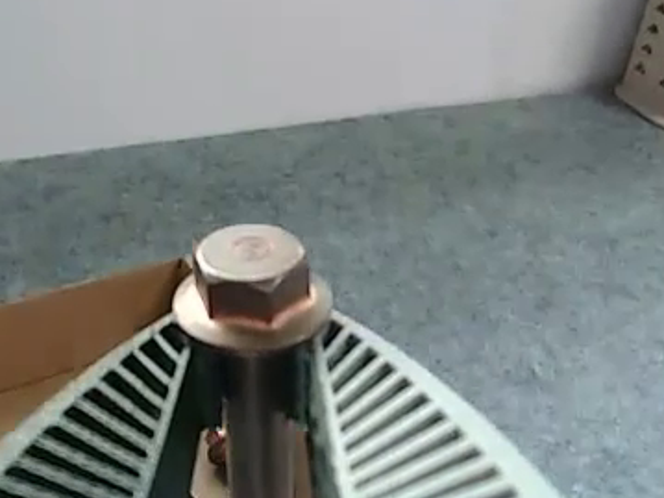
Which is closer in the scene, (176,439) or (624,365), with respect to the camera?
(176,439)

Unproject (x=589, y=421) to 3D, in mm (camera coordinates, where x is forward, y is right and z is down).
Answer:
(402, 118, 79)

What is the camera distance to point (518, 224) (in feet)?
1.70

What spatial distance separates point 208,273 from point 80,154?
417mm

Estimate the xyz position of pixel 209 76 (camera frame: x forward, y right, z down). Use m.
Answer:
(0.515, -0.077, -0.108)

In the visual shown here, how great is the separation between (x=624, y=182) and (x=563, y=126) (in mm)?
71

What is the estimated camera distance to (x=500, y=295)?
46.3 cm

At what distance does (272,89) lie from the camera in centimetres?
54.3

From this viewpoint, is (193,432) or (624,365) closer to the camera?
(193,432)

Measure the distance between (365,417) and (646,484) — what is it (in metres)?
0.32

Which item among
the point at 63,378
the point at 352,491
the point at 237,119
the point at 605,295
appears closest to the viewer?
the point at 352,491

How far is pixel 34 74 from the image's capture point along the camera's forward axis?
0.46 metres

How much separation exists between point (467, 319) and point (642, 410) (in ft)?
0.30

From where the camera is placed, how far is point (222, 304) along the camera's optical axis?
11.6cm

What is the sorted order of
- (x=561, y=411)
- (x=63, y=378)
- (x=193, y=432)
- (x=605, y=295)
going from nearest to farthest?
(x=193, y=432)
(x=63, y=378)
(x=561, y=411)
(x=605, y=295)

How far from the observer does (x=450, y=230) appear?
0.50 meters

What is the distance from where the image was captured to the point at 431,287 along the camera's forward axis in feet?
1.50

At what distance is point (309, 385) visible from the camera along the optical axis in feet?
0.37

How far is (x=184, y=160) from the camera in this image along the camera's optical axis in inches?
20.36

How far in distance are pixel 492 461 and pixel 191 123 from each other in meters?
0.46

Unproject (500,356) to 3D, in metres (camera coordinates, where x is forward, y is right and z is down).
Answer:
(0.426, 0.083, 0.053)

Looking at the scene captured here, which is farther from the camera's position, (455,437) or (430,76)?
(430,76)
